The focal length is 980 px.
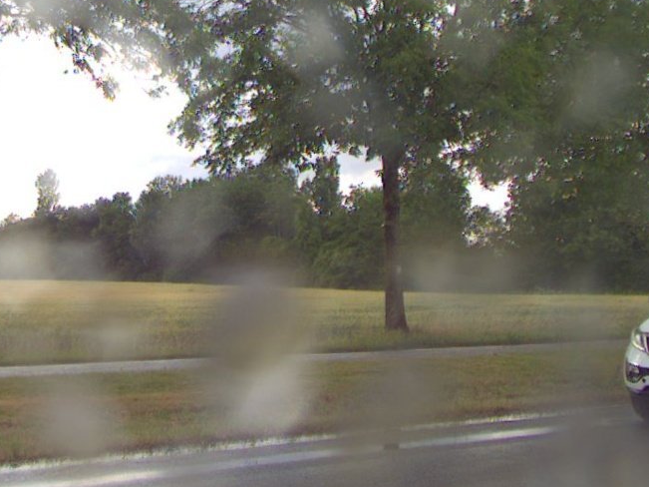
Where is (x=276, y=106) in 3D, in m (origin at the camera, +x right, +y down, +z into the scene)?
(-0.99, -2.61, 19.78)

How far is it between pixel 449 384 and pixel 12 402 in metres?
5.83

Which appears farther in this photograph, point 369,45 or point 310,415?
point 369,45

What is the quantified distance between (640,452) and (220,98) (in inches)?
605

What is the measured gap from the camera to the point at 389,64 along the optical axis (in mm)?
17256

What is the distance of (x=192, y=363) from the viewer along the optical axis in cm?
1421

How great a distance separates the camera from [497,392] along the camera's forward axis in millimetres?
11840

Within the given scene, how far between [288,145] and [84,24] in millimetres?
7813

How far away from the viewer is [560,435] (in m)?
9.08

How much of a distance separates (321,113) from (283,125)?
757mm

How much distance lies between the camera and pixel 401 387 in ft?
42.8

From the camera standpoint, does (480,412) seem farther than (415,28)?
No

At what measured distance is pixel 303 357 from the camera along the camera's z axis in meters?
15.4

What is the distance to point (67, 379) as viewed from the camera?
1227 cm

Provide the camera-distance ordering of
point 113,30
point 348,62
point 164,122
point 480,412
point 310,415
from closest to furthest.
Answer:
point 310,415 < point 480,412 < point 113,30 < point 348,62 < point 164,122

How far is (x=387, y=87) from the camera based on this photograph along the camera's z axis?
19.1 m

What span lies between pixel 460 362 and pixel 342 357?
1.77 m

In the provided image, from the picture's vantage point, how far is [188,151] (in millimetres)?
23099

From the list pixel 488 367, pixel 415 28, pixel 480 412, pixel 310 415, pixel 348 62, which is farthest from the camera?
pixel 348 62

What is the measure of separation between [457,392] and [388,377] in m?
1.97

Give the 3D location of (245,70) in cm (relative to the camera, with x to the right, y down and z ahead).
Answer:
(-184, -383, 2268)

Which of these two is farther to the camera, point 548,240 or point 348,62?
point 548,240

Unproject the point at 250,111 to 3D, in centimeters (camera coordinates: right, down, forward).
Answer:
(-175, -295, 2293)
